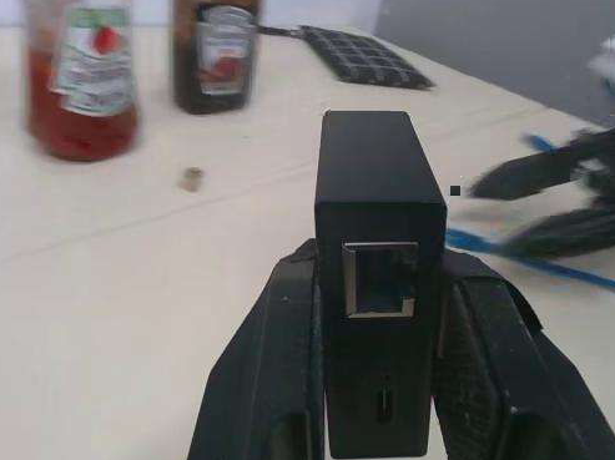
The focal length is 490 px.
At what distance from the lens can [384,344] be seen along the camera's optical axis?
0.081 m

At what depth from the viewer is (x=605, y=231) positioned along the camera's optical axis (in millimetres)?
284

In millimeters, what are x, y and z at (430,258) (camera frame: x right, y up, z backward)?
(19, -4, -75)

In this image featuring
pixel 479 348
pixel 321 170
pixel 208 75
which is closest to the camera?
pixel 479 348

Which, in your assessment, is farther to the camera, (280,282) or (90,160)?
(90,160)

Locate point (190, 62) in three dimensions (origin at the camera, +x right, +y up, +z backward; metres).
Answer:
(-0.098, 0.141, -0.416)

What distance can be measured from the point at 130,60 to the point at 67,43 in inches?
1.70

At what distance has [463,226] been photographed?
34.8 centimetres

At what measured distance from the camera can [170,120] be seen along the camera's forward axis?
1.386ft

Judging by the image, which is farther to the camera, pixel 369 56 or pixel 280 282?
pixel 369 56

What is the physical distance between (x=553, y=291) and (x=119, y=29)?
320 mm

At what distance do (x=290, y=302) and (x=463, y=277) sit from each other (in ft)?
0.091

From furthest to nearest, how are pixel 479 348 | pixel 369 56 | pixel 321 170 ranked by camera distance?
pixel 369 56 → pixel 321 170 → pixel 479 348

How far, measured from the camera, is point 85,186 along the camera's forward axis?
0.323 metres

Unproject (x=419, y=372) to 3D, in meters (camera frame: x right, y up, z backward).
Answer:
(0.019, -0.024, -0.082)

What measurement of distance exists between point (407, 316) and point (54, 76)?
0.999 ft

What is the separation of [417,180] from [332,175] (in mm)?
14

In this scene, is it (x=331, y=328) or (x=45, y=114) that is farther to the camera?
(x=45, y=114)

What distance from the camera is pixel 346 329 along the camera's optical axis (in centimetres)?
8.0

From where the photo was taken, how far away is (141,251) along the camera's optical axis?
281 millimetres

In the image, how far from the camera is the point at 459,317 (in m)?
0.072

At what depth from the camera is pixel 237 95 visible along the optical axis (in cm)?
45.6

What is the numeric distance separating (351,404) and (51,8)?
0.298 meters
